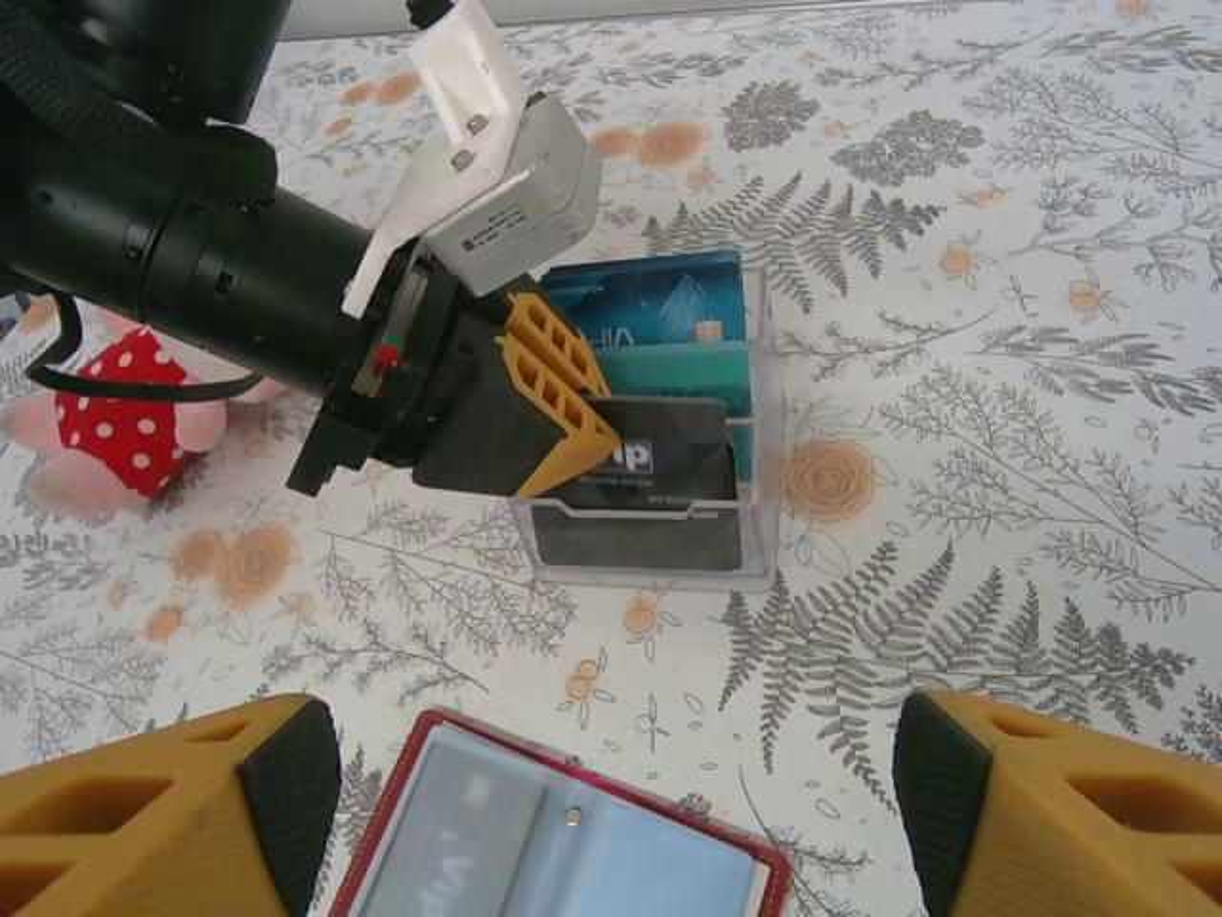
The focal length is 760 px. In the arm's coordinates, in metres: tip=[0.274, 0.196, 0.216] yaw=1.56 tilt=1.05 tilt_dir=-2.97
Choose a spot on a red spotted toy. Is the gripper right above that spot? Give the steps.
Red spotted toy: pixel (138, 438)
Where the gripper would land: (796, 857)
Gap right in the picture ≈ -0.314 m
Gap up in the picture ≈ 0.204 m
Picture right, in the arm's axes = (cos(yaw), sin(yaw)) = (cos(1.56), sin(1.56)) = (0.011, 1.000)
Picture up, in the arm's axes = (-sin(yaw), cos(yaw)) = (-1.000, 0.011)
Move = gap right × picture right + gap up × picture up = -0.314 × (0.011, 1.000) + 0.204 × (-1.000, 0.011) = (-0.207, -0.312) m
Target = tip + move = (0.274, 0.196) + (-0.207, -0.312) = (0.067, -0.116) m
Distance to move = √((-0.207)² + (-0.312)²) = 0.374 m
Lined up (within 0.02 m)? 0.374 ≥ 0.02, so no
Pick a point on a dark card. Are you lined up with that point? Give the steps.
Dark card: pixel (659, 469)
Where the gripper would land: (796, 857)
Gap right in the picture ≈ -0.029 m
Gap up in the picture ≈ 0.132 m
Picture right, in the arm's axes = (cos(yaw), sin(yaw)) = (cos(1.56), sin(1.56)) = (0.011, 1.000)
Picture up, in the arm's axes = (-sin(yaw), cos(yaw)) = (-1.000, 0.011)
Move = gap right × picture right + gap up × picture up = -0.029 × (0.011, 1.000) + 0.132 × (-1.000, 0.011) = (-0.132, -0.028) m
Target = tip + move = (0.274, 0.196) + (-0.132, -0.028) = (0.142, 0.168) m
Distance to move = √((-0.132)² + (-0.028)²) = 0.135 m
Lined up (within 0.02 m)? 0.135 ≥ 0.02, so no
